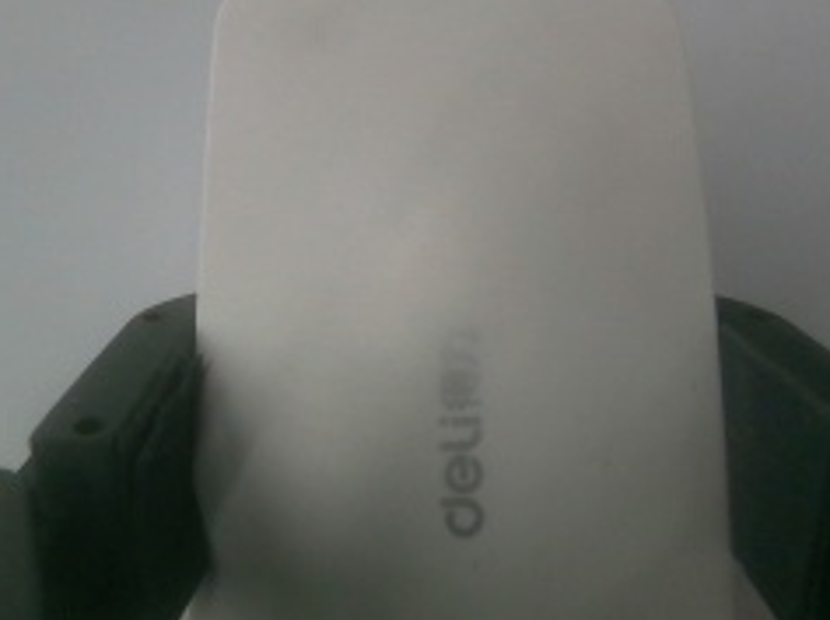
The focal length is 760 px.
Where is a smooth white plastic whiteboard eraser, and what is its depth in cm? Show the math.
Location: (460, 474)
Edge pixels: (201, 331), (712, 331)
Apparent span = 712 - 201 = 511 px
Real span ≈ 5.9 cm
Depth = focal length · real span / apparent span = 760 · 5.9 / 511 = 8.8 cm
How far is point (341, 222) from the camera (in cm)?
9.0
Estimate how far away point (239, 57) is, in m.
0.095
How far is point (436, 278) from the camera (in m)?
0.088
